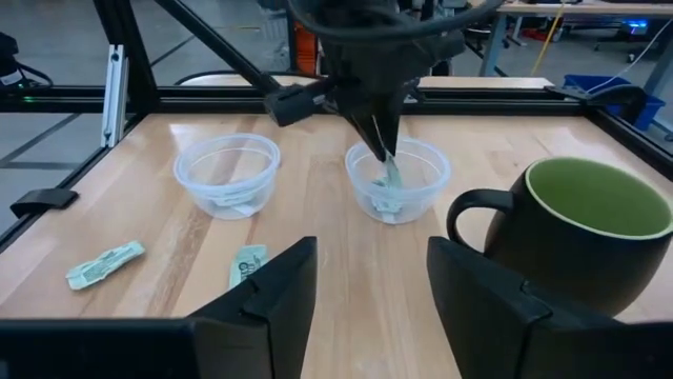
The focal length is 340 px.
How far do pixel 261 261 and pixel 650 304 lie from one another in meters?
0.322

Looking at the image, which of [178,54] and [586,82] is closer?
[586,82]

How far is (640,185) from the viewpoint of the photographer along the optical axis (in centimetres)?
22.4

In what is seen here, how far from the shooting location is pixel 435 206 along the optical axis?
0.369m

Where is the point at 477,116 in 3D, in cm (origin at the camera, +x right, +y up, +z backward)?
(22.5, 12.1, -54.6)

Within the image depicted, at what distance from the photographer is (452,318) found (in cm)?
8.7

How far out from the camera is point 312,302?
9.5cm

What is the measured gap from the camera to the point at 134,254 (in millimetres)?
305

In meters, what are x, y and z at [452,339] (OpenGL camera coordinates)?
(0.030, -0.038, -0.088)

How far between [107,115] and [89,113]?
111mm

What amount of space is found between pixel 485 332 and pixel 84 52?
4041mm

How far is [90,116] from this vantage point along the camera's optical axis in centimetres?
55.6

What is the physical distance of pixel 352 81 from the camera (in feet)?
0.894

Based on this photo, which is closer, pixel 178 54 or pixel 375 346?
pixel 375 346

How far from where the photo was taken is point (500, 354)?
67 mm

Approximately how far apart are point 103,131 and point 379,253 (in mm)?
423

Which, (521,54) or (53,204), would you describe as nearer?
(53,204)

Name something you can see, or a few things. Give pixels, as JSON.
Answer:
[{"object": "green mug", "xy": [589, 227]}]
